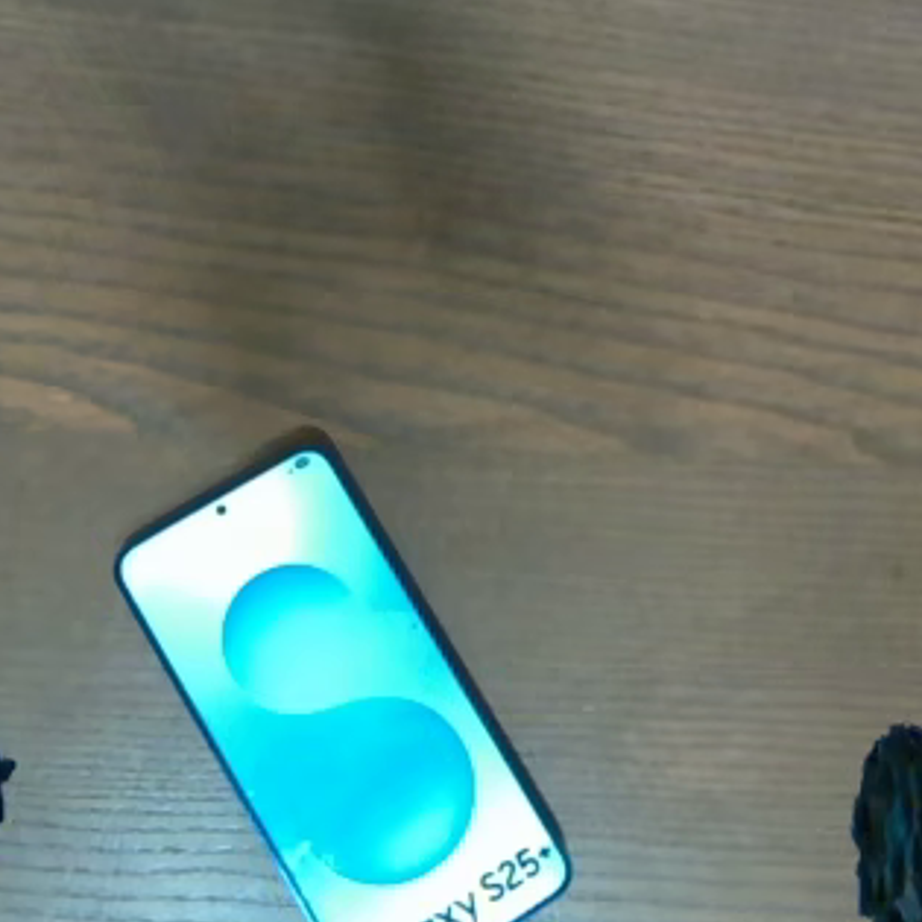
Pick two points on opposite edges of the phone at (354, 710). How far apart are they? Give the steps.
Actual span ≈ 7.5 cm
Endpoints: (231, 783), (451, 654)
Span in pixels = √((451 − 231)² + (783 − 654)²) = 255 px
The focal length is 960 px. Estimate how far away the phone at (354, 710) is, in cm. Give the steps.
Distance = focal length × actual span ÷ span in pixels = 960 × 7.5 ÷ 255 = 28.2 cm
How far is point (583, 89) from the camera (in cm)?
33.4
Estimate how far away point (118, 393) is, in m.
0.300
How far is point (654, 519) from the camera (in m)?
0.314
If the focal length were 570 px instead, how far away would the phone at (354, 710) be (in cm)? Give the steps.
Distance = focal length × actual span ÷ span in pixels = 570 × 7.5 ÷ 255 = 16.8 cm
